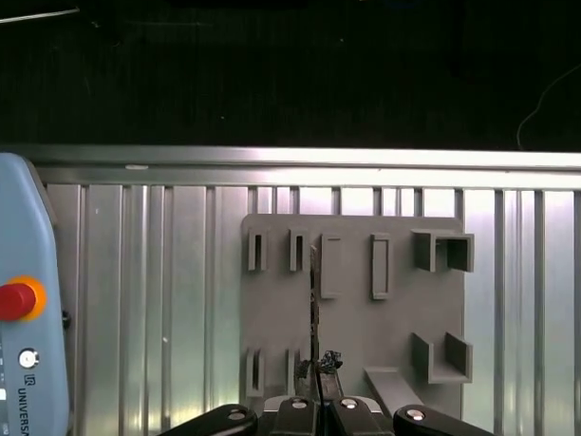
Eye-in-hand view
[INFO] depth of the teach pendant seen at [18, 318]: 29.4cm
[INFO] the holder seen at [387, 318] depth (from camera): 34.9cm
[INFO] pixel [266, 396] distance from viewpoint: 34.6cm
[INFO] pixel [384, 342] observed depth: 34.9cm
[INFO] viewer distance to pixel [275, 193]: 35.6cm
